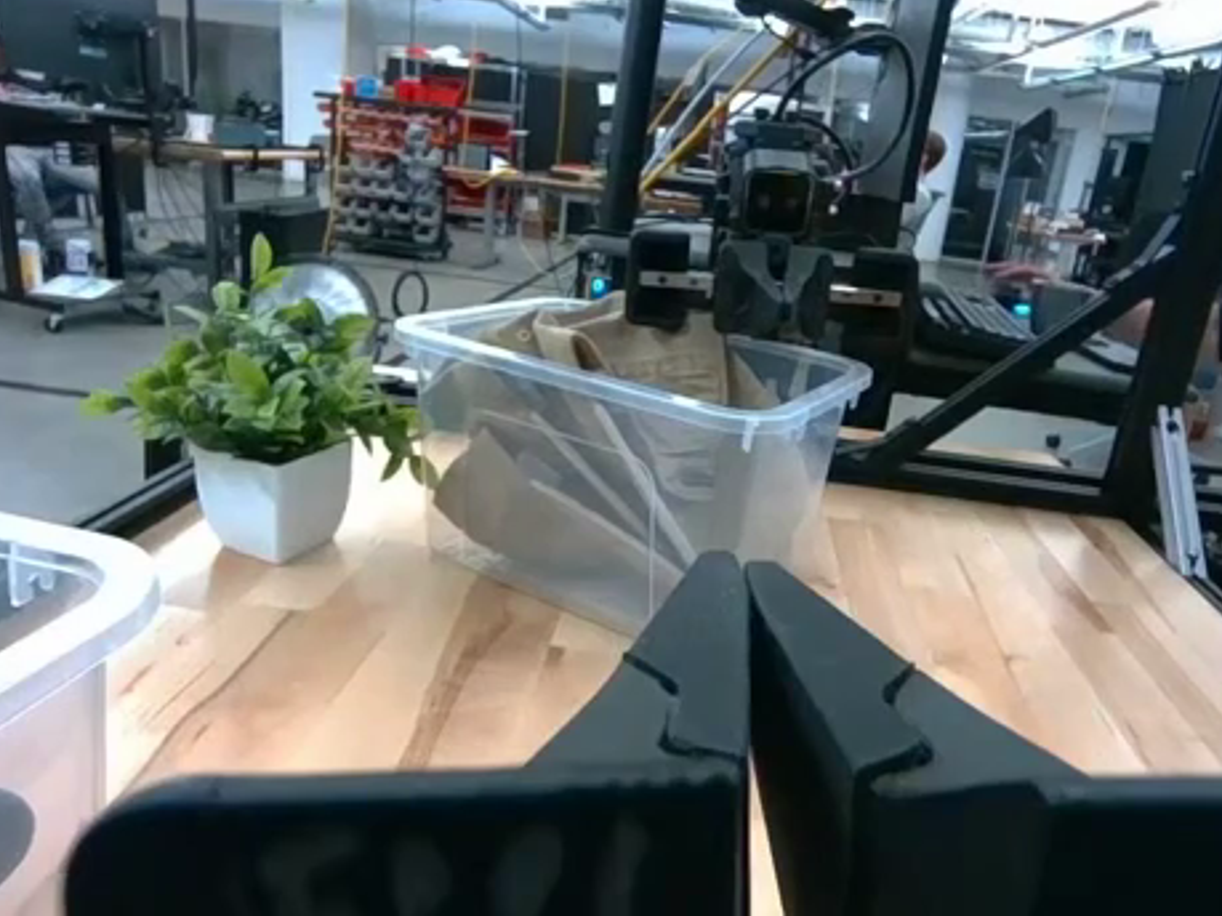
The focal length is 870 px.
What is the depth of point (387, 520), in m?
0.659
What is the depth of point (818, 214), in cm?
58.5
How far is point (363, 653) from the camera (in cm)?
49.5
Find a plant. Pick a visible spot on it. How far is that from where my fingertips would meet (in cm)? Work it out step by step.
Where the fingertips would meet: pixel (752, 596), depth ≈ 11.0 cm
Plant: pixel (259, 392), depth ≈ 49.3 cm
Ahead = object depth - fingertip depth = 49.3 - 11.0 = 38.3 cm
Right of the fingertips ≈ -24.7 cm
Down from the fingertips ≈ -4.9 cm
Distance = √(ahead² + right² + down²) = √(38.3² + (-24.7)² + (-4.9)²) = 45.8 cm
